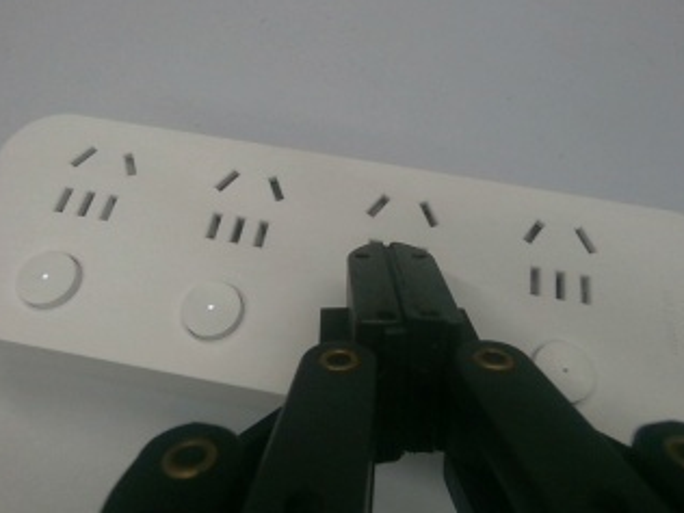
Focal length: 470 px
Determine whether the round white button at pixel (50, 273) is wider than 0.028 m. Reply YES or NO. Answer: NO
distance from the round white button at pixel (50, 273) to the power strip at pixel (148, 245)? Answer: 0.024 m
